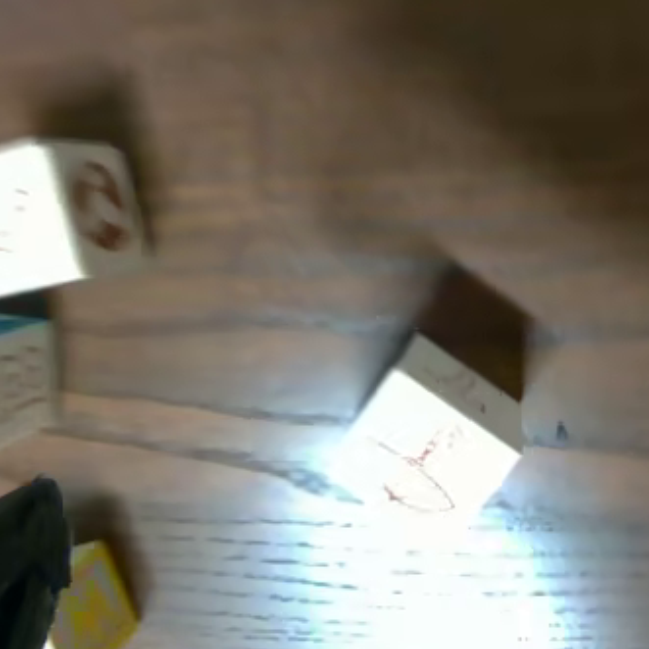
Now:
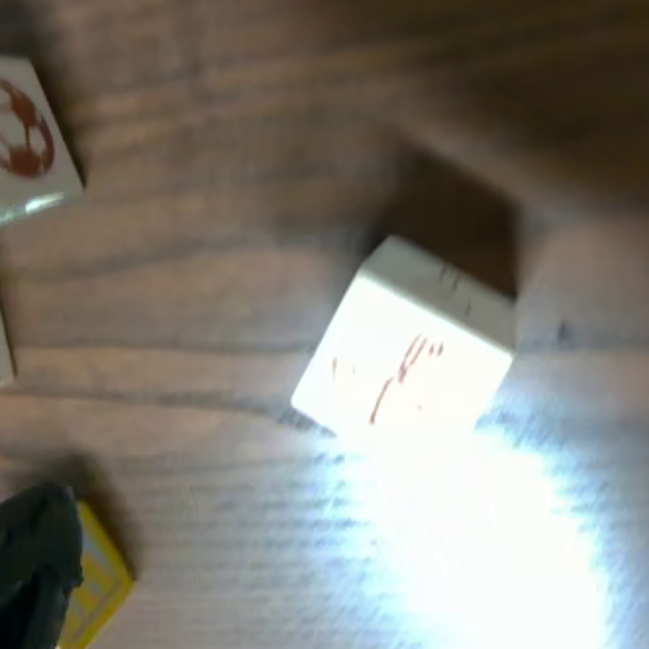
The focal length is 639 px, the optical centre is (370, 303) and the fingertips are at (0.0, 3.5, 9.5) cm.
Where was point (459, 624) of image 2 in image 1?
out of view
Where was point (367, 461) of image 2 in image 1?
[376, 530]
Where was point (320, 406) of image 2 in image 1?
[348, 478]
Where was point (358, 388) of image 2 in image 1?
[381, 465]
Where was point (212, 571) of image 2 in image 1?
[214, 619]
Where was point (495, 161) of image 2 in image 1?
[513, 280]
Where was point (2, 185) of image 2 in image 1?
[90, 257]
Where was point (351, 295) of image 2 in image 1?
[387, 385]
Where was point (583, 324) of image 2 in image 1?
[579, 427]
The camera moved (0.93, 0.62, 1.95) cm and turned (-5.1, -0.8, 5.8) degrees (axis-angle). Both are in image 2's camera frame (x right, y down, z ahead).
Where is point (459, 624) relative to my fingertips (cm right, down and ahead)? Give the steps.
Same point in image 1: out of view, so can't triangulate
Estimated depth ≈ 16.0 cm
Right of the camera = (x - centre x) * depth / focal length = (459 - 370) * 16.0 / 639 = 2.2 cm
Down from the camera = (y - centre y) * depth / focal length = (624 - 303) * 16.0 / 639 = 8.0 cm
From the fingertips = (right, down, depth) - fingertips = (2.2, 8.0, 16.0) - (0.0, 3.5, 9.5) = (2.2, 4.5, 6.5) cm
Between the fingers? no
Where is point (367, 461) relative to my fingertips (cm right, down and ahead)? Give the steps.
Same point in image 1: (376, 530)
Lens distortion: small
With the camera's turn undone = (376, 530) rotated by (5.1, 0.8, -5.8) degrees = (404, 466)
Parallax in x = 404 - 367 = 37 px
Pixels from centre = 404 - 370 = 34 px
Depth = (focal length * move right - pixels from centre * move ahead) / parallax = (639 * 0.93 - 34 * 1.95) / 37 = (594.27 - 66.3) / 37 = 527.97 / 37 = 14.3 cm
Right of the camera = (x - centre x) * depth / focal length = (367 - 370) * 14.3 / 639 = -0.1 cm
Down from the camera = (y - centre y) * depth / focal length = (461 - 303) * 14.3 / 639 = 3.5 cm
From the fingertips = (right, down, depth) - fingertips = (-0.1, 3.5, 14.3) - (0.0, 3.5, 9.5) = (-0.1, 0.0, 4.8) cm
Between the fingers? no
